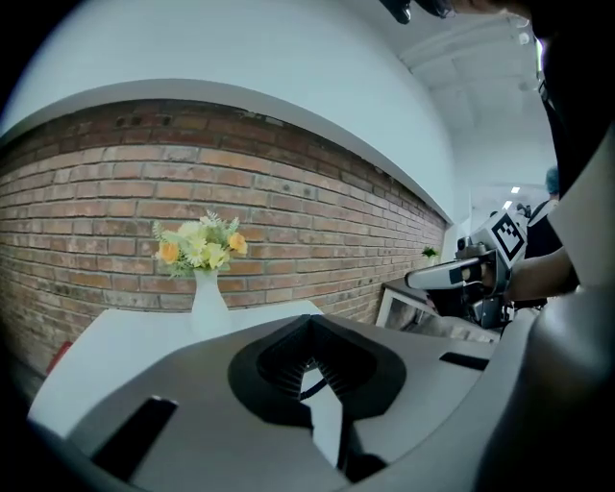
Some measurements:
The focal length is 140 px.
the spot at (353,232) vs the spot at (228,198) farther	The spot at (353,232).
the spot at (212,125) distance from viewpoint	13 inches.
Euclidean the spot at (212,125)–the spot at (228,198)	10 inches.
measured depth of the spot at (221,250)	11 inches.
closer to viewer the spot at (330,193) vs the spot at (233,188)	The spot at (233,188).
